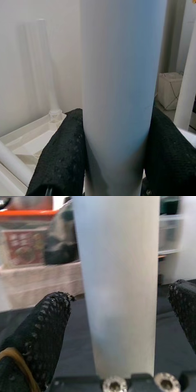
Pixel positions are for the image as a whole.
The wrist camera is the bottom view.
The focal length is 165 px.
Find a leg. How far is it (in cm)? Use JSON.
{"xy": [117, 285], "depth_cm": 7.1}
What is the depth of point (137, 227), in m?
0.066
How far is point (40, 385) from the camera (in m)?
0.061
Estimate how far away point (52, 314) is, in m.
0.077
